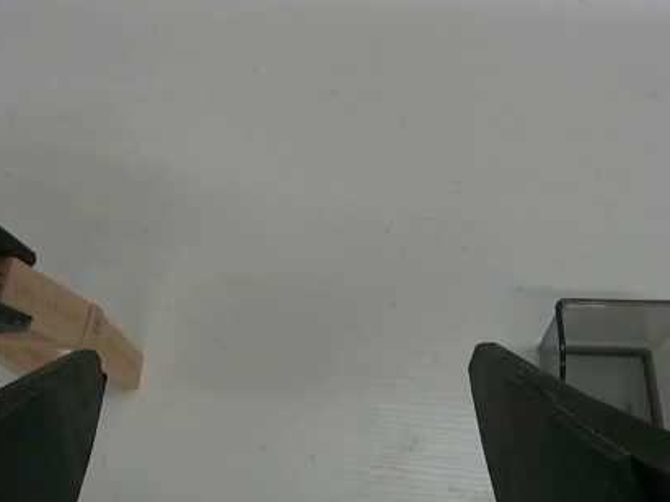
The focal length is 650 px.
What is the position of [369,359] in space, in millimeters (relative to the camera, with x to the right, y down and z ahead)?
(23, 72, 429)

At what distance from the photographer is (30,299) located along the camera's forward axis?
0.304 meters

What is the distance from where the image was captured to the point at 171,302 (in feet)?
1.503

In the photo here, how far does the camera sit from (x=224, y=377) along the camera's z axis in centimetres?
42.9

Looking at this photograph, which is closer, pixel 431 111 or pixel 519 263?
pixel 519 263

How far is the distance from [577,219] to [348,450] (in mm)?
232

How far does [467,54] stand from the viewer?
549mm

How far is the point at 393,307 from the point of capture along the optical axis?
0.445 metres

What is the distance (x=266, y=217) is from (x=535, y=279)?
0.199 meters

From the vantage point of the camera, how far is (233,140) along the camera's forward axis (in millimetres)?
523

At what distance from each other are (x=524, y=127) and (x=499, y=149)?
0.093ft

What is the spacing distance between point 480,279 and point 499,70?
0.192 metres

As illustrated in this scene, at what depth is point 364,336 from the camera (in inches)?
17.20

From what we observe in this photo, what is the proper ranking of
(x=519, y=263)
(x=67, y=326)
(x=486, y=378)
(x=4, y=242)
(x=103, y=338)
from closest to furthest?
(x=486, y=378)
(x=4, y=242)
(x=67, y=326)
(x=103, y=338)
(x=519, y=263)

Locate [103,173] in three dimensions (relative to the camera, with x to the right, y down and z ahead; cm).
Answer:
(-18.8, -6.3, 51.7)

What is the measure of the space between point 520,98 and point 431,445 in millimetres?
287

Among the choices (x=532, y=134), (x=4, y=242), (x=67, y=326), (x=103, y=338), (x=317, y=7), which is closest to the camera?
(x=4, y=242)

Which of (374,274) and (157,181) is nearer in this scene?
(374,274)

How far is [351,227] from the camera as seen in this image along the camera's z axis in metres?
0.478

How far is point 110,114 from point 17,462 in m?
0.489

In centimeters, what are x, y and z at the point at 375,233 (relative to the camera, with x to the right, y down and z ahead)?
(2.9, -1.2, 47.4)

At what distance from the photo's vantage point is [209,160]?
0.516 m

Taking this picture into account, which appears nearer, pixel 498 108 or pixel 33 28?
pixel 498 108
